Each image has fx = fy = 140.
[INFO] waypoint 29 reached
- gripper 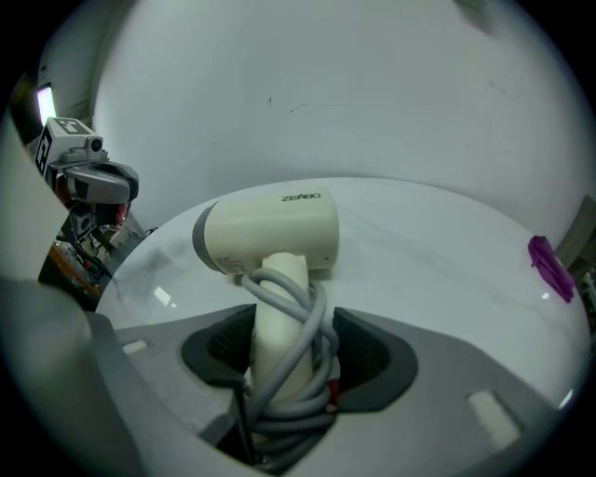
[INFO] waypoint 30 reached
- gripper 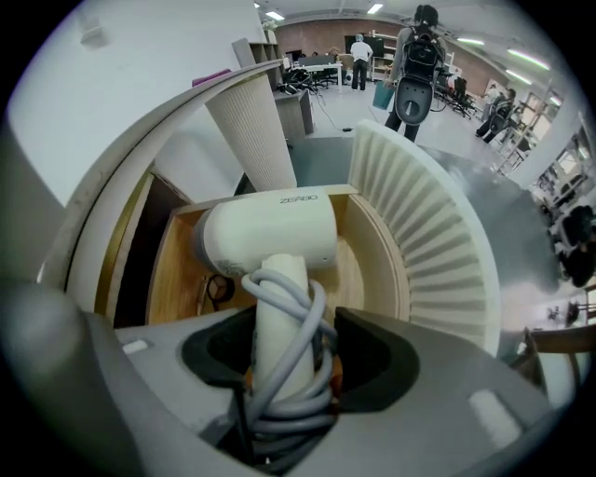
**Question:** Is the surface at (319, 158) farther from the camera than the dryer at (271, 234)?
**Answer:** Yes.

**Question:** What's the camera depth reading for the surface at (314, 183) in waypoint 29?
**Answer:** Somewhere near 34 centimetres.

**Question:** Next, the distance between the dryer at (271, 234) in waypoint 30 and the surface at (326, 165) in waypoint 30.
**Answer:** Best guess: 121 centimetres.

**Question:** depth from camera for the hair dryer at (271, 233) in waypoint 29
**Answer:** The hair dryer at (271, 233) in waypoint 29 sits about 10 centimetres away.

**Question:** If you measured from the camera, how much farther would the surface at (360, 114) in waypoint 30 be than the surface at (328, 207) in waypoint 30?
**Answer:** Looks like 180 centimetres.

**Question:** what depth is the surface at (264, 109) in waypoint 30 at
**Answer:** 44 centimetres, roughly.

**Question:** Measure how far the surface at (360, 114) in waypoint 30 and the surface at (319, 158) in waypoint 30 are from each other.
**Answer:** It's about 193 centimetres.

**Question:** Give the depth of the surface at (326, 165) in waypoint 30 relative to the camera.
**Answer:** Maybe 110 centimetres.

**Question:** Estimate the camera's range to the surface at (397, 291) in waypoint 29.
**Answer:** Looks like 12 centimetres.

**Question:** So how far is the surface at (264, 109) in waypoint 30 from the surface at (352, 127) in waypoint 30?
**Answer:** ~200 centimetres

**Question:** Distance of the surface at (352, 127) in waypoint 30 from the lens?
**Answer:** Close to 173 centimetres.

